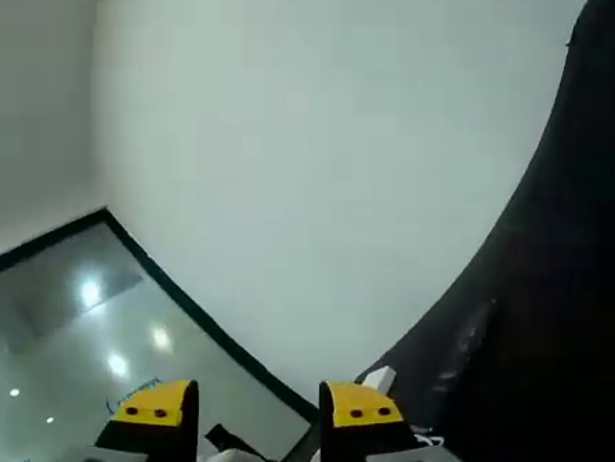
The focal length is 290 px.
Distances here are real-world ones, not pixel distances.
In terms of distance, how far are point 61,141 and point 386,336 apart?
1282 mm

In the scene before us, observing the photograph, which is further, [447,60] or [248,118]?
[248,118]

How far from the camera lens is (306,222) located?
18.58 inches

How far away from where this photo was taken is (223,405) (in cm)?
97.7

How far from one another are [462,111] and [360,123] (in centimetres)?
13.7

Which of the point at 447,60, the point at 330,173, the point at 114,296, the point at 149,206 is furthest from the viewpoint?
the point at 114,296

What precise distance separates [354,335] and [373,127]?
0.349 metres

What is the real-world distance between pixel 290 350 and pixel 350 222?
0.350 metres

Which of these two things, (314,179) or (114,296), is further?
(114,296)

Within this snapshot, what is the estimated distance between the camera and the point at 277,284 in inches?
22.15

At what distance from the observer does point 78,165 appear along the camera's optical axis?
0.963m

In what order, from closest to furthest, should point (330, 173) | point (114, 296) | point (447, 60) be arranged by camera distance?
point (447, 60)
point (330, 173)
point (114, 296)

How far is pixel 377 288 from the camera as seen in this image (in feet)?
1.452

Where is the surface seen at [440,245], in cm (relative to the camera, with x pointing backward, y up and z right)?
(-36.6, -1.7, 18.0)

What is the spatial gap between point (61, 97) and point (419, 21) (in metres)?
1.165

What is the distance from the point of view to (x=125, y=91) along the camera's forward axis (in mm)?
611

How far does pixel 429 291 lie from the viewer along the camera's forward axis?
39.6 centimetres

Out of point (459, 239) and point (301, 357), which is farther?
point (301, 357)

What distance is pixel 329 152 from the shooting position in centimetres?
40.5

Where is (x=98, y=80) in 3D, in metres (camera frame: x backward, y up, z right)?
(-0.672, 0.503, -0.644)

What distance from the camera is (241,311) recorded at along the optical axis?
66.4 centimetres

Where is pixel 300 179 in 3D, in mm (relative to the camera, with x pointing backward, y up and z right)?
(-447, 80, -10)

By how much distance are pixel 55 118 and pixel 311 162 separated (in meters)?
1.055
